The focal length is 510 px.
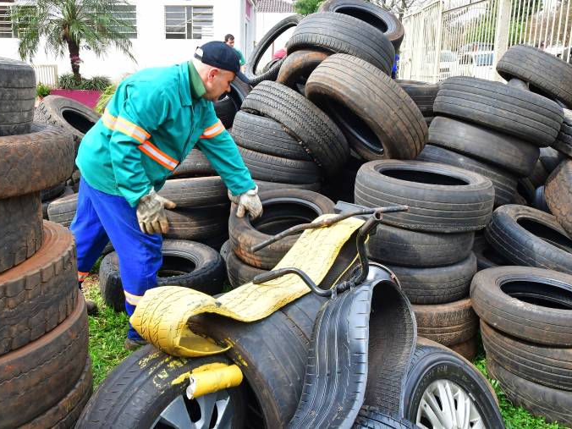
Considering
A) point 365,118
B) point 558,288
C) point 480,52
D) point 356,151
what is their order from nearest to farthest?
point 558,288
point 365,118
point 356,151
point 480,52

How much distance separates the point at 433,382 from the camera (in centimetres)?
223

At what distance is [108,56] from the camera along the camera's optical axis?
2298 centimetres

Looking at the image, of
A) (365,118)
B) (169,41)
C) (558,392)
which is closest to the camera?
(558,392)

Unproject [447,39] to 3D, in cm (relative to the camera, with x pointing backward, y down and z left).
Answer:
(-1338, -458, -421)

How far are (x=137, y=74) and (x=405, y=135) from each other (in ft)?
7.26

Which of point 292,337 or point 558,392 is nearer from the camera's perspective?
point 292,337

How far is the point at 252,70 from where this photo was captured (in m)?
8.31

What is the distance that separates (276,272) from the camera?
7.58ft

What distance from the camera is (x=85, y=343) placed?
96.3 inches

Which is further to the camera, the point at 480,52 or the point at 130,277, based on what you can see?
the point at 480,52

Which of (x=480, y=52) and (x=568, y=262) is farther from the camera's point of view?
(x=480, y=52)

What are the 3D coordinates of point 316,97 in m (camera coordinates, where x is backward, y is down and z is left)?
(-4.77, -1.09, -0.28)

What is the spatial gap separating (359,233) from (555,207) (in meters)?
2.91

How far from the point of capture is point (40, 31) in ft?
63.1

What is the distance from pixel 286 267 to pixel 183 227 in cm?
247

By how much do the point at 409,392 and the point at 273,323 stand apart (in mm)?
618

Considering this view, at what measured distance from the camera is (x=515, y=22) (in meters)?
9.36

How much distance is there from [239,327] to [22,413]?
97 centimetres

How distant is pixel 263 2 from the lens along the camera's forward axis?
160 feet

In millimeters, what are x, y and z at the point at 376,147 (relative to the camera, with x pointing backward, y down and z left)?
(-5101, -666, -898)

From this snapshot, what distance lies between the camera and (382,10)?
7.35 meters

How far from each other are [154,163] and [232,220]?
0.97 m
